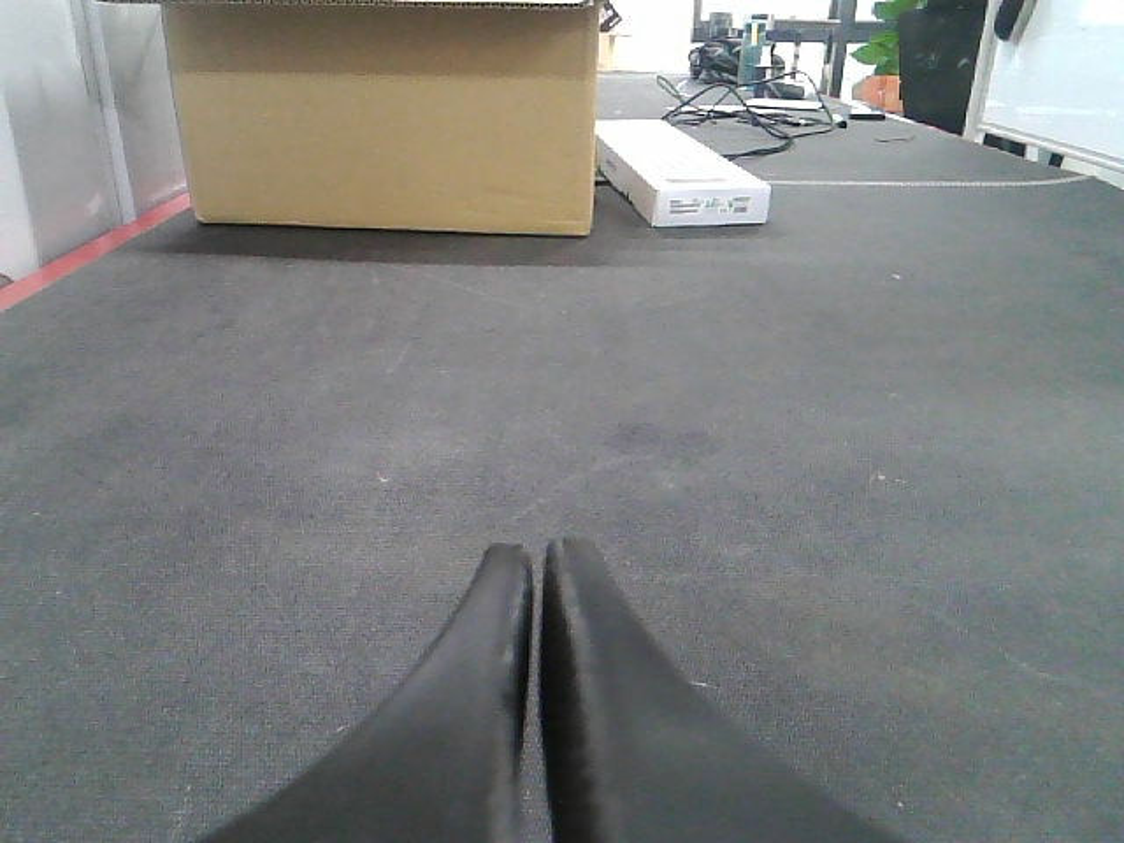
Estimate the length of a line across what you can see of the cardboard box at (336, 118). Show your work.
Actual size ≈ 44.4 cm
Edges: (178, 118), (594, 118)
Size in pixels = 594 - 178 = 416 px
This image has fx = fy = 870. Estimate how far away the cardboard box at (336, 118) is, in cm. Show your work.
Distance = focal length * actual size / size in pixels = 870 * 44.4 / 416 = 92.9 cm
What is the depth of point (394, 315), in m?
0.734
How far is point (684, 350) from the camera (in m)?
0.667
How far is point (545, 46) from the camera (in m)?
0.893
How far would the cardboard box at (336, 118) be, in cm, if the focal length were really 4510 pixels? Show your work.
Distance = focal length * actual size / size in pixels = 4510 * 44.4 / 416 = 481.4 cm
